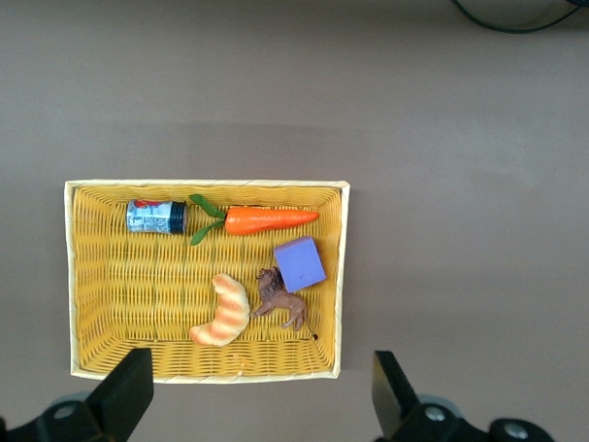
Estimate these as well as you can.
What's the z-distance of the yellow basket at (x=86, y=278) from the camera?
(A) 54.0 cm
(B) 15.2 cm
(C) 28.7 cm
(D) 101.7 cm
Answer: A
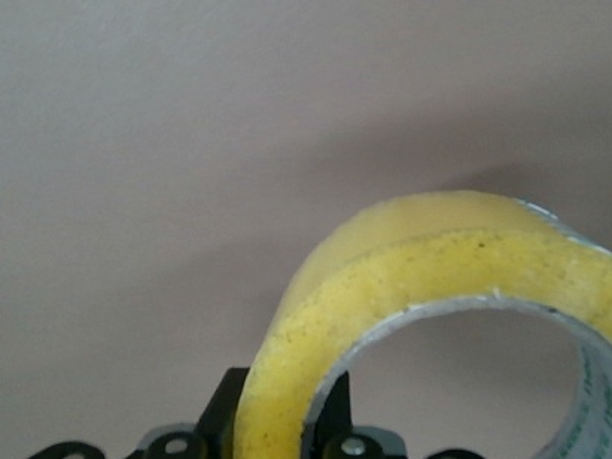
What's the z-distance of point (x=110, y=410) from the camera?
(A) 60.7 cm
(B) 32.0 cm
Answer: B
